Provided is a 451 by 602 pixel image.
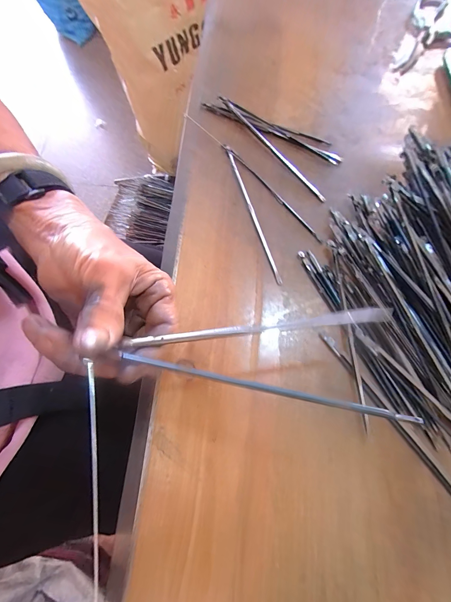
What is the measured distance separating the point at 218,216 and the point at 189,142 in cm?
11.1

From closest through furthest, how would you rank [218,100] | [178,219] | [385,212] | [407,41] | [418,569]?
[418,569] → [385,212] → [178,219] → [218,100] → [407,41]

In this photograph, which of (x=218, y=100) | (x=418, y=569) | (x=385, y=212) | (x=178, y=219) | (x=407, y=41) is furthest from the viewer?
(x=407, y=41)

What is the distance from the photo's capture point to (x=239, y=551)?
188 millimetres

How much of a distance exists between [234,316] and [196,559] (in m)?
0.19

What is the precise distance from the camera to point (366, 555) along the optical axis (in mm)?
185

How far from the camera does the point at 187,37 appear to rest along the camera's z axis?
708 mm

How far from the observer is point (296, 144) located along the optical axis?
327mm

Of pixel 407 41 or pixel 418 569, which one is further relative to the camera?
pixel 407 41

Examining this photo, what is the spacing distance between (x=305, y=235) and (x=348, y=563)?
0.29m

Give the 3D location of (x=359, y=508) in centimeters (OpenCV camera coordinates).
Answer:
(10.9, 16.6, 19.4)

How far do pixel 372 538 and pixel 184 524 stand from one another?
14.8 cm

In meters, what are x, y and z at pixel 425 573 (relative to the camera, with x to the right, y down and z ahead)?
(0.153, 0.208, 0.179)

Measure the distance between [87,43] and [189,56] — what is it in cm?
101.6

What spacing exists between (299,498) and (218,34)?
1.933 ft

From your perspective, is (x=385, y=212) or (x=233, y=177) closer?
(x=385, y=212)

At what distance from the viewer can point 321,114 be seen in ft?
1.13

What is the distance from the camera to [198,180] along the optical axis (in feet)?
1.03

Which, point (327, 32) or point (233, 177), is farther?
point (327, 32)

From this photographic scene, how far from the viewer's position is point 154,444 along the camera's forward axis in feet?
0.71

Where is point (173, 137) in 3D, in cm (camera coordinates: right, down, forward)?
(-14.5, -47.6, 80.4)

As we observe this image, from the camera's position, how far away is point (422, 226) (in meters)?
0.24

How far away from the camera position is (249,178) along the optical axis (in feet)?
1.02
